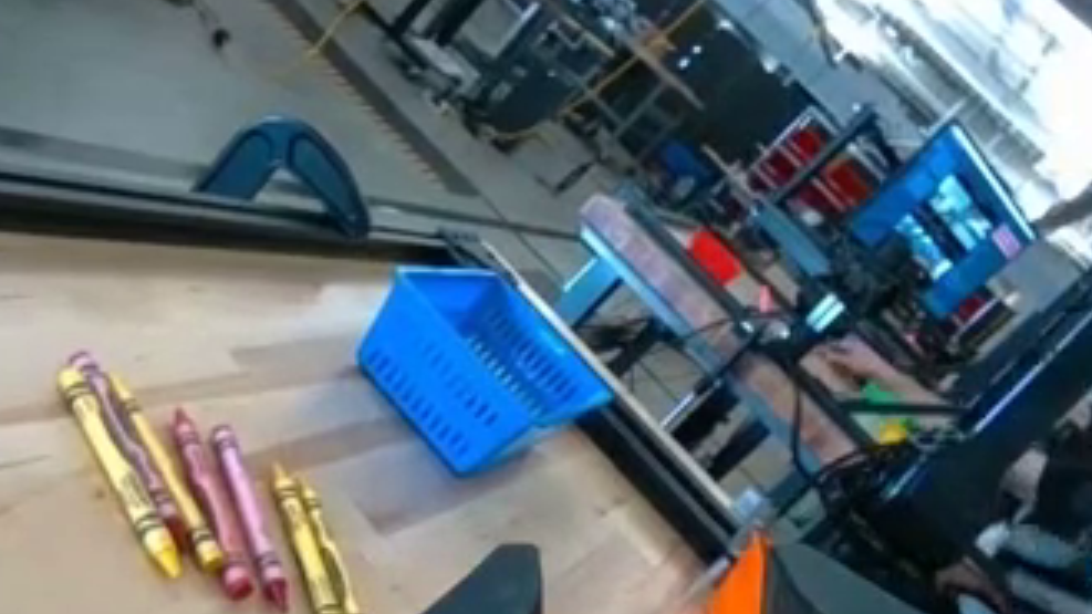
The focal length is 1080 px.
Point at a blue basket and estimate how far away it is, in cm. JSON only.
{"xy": [482, 376], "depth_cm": 54.9}
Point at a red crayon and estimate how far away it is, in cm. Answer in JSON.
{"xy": [204, 476], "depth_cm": 39.5}
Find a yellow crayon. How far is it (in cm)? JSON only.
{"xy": [157, 542], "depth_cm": 35.1}
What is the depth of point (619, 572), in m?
0.64
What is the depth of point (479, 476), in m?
0.59
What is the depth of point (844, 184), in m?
3.11
